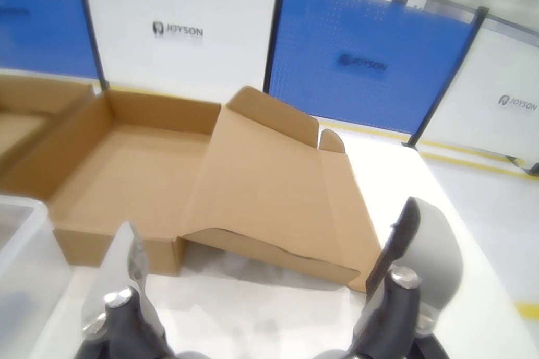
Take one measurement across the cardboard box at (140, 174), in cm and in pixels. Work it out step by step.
Actual span ≈ 49.3 cm
Opposite edges: (15, 164), (360, 193)
Apparent span = √((360 - 15)² + (193 - 164)²) = 346 px
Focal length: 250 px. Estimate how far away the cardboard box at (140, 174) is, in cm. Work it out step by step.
Distance = focal length × actual span / apparent span = 250 × 49.3 / 346 = 35.6 cm
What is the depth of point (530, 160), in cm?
260.6
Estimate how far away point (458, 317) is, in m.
0.30
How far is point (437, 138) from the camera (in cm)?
250.7
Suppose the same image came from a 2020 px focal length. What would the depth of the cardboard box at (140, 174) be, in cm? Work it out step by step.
Distance = focal length × actual span / apparent span = 2020 × 49.3 / 346 = 287.8 cm
